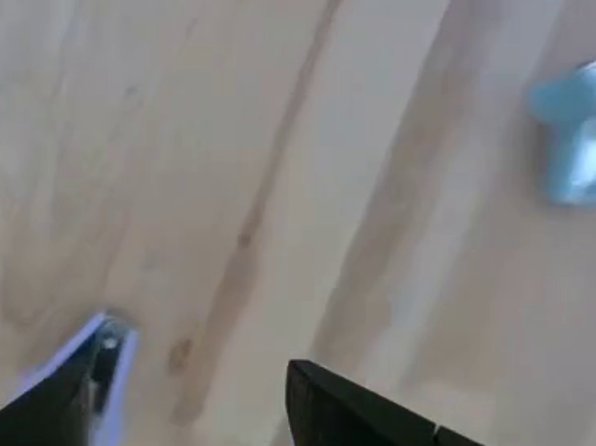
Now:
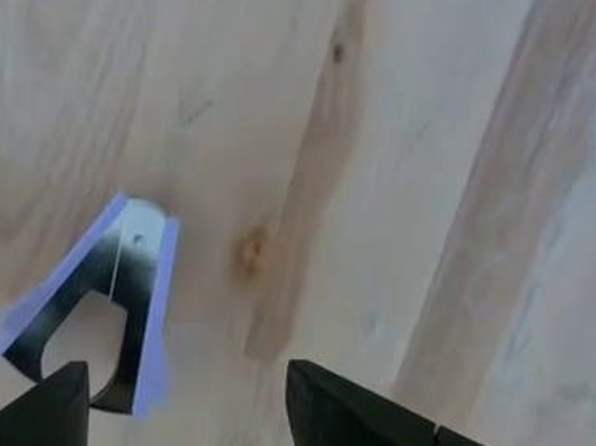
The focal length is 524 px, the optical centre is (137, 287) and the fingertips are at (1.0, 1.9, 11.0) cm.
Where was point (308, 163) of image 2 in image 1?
[221, 303]
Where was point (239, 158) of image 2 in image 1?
[178, 296]
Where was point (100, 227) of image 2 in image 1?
[85, 332]
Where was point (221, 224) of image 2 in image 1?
[163, 335]
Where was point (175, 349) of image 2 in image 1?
[128, 412]
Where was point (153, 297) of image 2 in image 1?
[116, 377]
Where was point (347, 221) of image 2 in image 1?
[243, 341]
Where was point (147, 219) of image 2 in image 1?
[117, 330]
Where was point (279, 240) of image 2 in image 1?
[200, 349]
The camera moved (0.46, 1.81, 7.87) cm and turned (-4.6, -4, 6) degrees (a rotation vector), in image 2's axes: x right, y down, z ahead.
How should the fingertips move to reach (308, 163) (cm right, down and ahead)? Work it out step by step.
In image 1: (221, 303)
Lens distortion: small
Without the rotation = (221, 303) rotated by (4.6, 4, -6) degrees = (258, 250)
Disparity in y = 250 - 163 = 87 px
Pixels from centre = 250 - 287 = -37 px
Depth = (focal length * move down - pixels from centre * move ahead) / disparity = (524 * 1.81 - (-37) * 7.87) / 87 = (948.44 - (-291.19)) / 87 = 1239.63 / 87 = 14.2 cm
Right of the camera = (x - centre x) * depth / focal length = (308 - 137) * 14.2 / 524 = 4.6 cm
Down from the camera = (y - centre y) * depth / focal length = (163 - 287) * 14.2 / 524 = -3.4 cm
From the fingertips = (right, down, depth) - fingertips = (4.6, -3.4, 14.2) - (1.0, 1.9, 11.0) = (3.6, -5.3, 3.2) cm
Would closing now pinch that exact spot? no
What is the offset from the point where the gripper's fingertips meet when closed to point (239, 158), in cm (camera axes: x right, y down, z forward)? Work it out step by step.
In image 1: (178, 296)
Lens distortion: small
Without the rotation = (178, 296) rotated by (4.6, 4, -6) degrees = (214, 248)
Disparity in y = 248 - 158 = 90 px
Pixels from centre = 248 - 287 = -39 px
Depth = (focal length * move down - pixels from centre * move ahead) / disparity = (524 * 1.81 - (-39) * 7.87) / 90 = (948.44 - (-306.93)) / 90 = 1255.37 / 90 = 13.9 cm
Right of the camera = (x - centre x) * depth / focal length = (239 - 137) * 13.9 / 524 = 2.7 cm
Down from the camera = (y - centre y) * depth / focal length = (158 - 287) * 13.9 / 524 = -3.4 cm
From the fingertips = (right, down, depth) - fingertips = (2.7, -3.4, 13.9) - (1.0, 1.9, 11.0) = (1.7, -5.3, 2.9) cm
Would closing now pinch that exact spot? no
